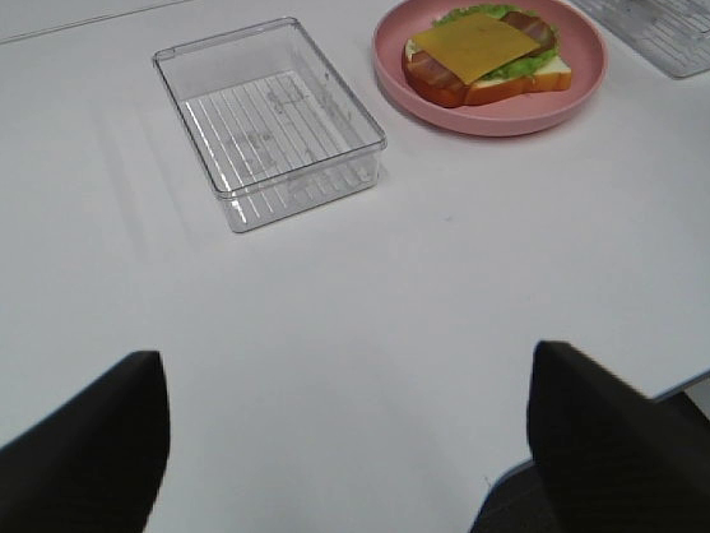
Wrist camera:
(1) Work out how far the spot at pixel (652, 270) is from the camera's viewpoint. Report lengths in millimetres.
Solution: 448 millimetres
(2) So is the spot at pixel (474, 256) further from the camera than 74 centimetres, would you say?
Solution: No
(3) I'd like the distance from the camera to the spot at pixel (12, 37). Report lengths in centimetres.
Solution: 62.2 centimetres
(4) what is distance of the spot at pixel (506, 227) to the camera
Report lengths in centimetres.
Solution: 47.2 centimetres
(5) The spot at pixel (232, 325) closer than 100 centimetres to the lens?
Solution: Yes
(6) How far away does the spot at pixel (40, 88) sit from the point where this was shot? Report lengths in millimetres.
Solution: 572 millimetres
